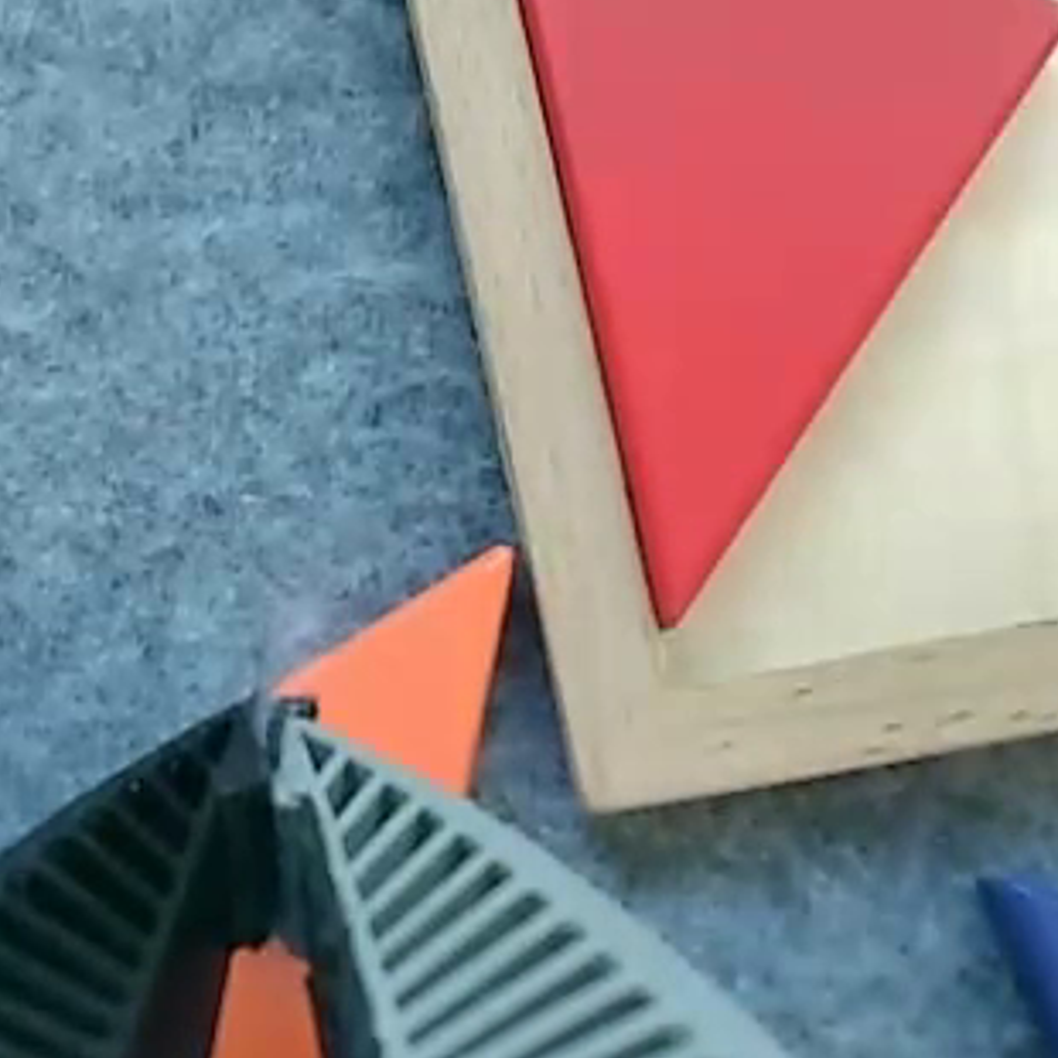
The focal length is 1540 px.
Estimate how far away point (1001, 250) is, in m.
0.145
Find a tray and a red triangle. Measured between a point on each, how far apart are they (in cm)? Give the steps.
Tray: pixel (571, 486), depth ≈ 13.7 cm
Red triangle: pixel (725, 80), depth ≈ 14.1 cm
Gap across the image ≈ 4.0 cm
Depth gap = 14.1 - 13.7 = 0.4 cm
Distance = √(gap across the image² + depth gap²) = √(4.0² + 0.4²) = 4.0 cm
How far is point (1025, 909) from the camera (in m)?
0.131
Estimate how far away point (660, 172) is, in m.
0.140
